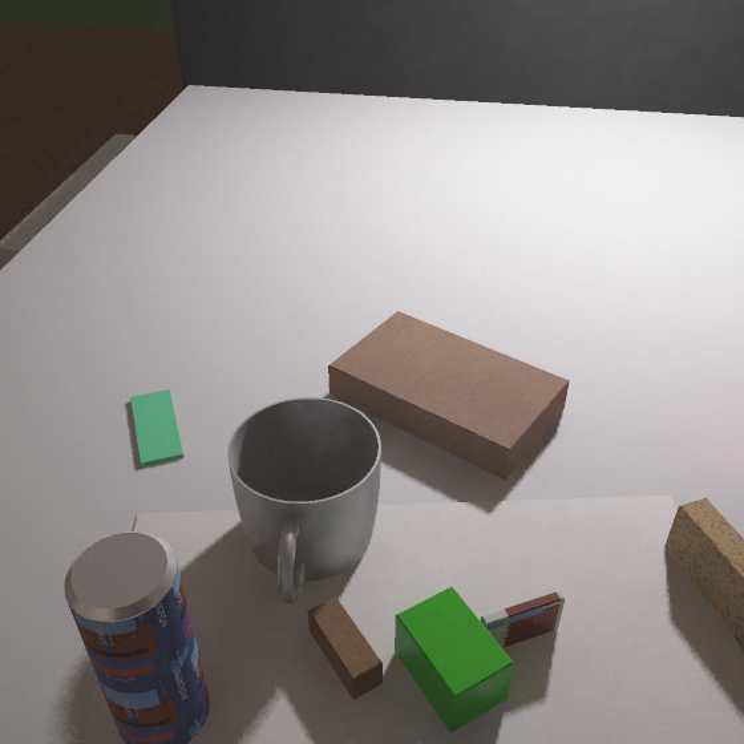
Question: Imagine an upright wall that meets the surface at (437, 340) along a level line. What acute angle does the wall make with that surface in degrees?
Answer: 90

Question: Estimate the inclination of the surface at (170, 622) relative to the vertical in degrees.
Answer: 0

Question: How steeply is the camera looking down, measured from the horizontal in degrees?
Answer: 38

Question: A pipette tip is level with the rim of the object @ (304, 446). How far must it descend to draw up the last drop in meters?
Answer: 0.081

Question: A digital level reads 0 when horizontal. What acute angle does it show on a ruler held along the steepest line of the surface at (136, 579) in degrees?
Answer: 0

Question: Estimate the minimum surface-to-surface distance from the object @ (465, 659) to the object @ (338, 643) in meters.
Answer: 0.018

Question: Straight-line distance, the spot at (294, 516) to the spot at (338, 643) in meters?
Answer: 0.080

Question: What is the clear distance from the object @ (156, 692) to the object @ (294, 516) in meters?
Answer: 0.057

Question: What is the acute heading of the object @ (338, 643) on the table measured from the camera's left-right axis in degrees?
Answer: 58

